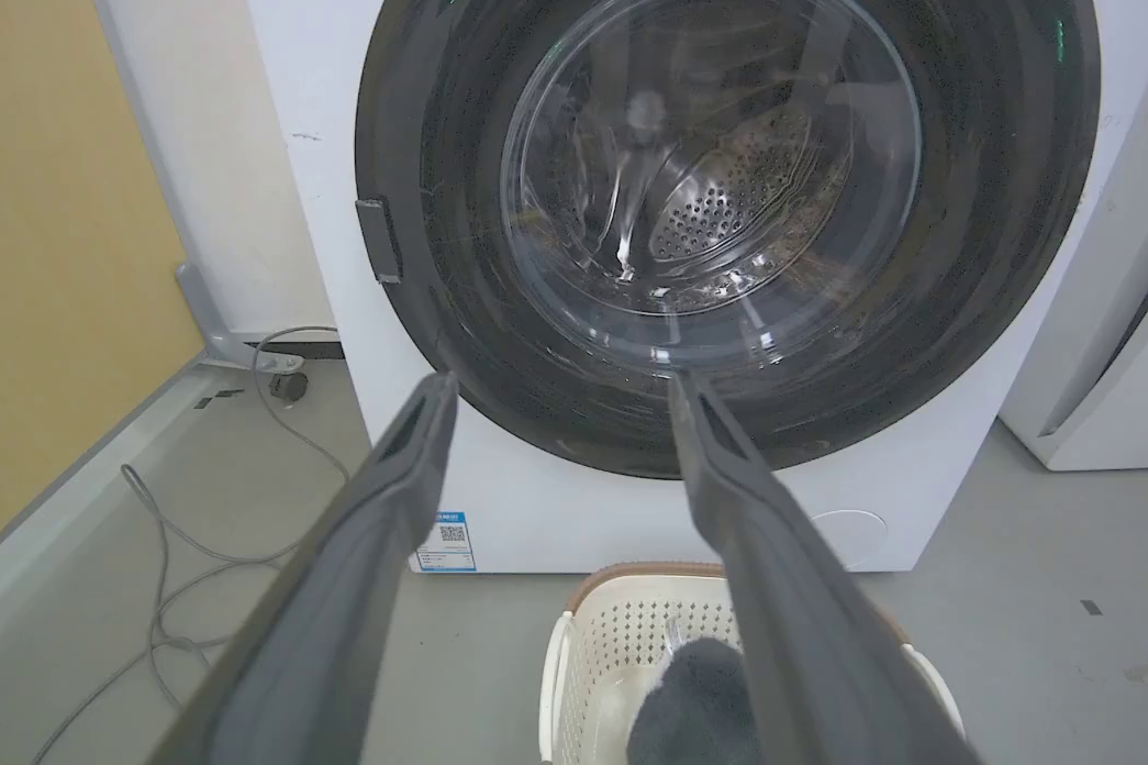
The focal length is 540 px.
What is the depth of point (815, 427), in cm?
45.1
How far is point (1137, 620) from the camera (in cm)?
58.8
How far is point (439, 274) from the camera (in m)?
0.407
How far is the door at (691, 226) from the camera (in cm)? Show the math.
Real size ≈ 48.1 cm
Edges: (361, 226), (1067, 226)
Size in the image = 1067 − 361 = 706 px
Depth = focal length × real size / size in the image = 540 × 48.1 / 706 = 36.8 cm
